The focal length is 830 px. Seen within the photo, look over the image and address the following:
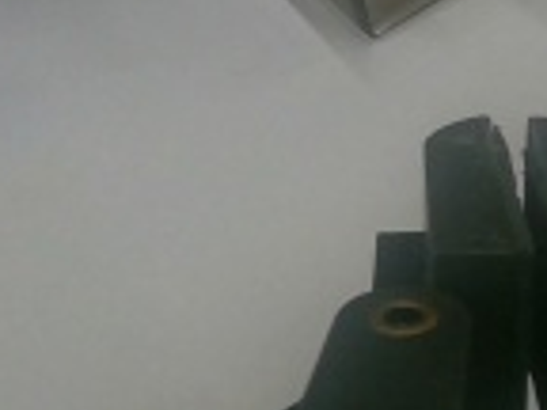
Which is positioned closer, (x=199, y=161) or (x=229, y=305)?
(x=229, y=305)

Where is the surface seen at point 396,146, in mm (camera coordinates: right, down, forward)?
(32, -15, 208)

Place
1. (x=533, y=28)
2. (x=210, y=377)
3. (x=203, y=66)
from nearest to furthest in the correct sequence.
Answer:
1. (x=210, y=377)
2. (x=533, y=28)
3. (x=203, y=66)

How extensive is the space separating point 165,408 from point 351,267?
50mm

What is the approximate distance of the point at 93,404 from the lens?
187 millimetres

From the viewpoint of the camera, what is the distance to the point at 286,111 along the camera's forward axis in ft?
0.74

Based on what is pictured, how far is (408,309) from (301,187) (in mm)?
133

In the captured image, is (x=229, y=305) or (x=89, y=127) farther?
(x=89, y=127)

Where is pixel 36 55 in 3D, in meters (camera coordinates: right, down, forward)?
(-0.068, -0.044, 0.263)

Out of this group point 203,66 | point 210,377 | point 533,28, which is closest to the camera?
point 210,377

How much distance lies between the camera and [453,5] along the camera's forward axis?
234mm

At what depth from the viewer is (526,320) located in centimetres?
7.9

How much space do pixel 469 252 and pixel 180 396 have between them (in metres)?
0.12

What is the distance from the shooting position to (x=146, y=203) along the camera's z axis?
21.7cm

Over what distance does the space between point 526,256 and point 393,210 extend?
0.12 metres

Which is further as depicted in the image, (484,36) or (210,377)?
(484,36)

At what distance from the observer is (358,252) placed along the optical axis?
19.2cm

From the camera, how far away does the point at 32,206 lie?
0.741ft

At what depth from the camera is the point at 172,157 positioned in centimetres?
22.4

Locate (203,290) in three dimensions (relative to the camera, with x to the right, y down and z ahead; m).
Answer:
(-0.015, 0.020, 0.197)

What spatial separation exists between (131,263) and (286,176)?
4.2 cm

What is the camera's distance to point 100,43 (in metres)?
0.26
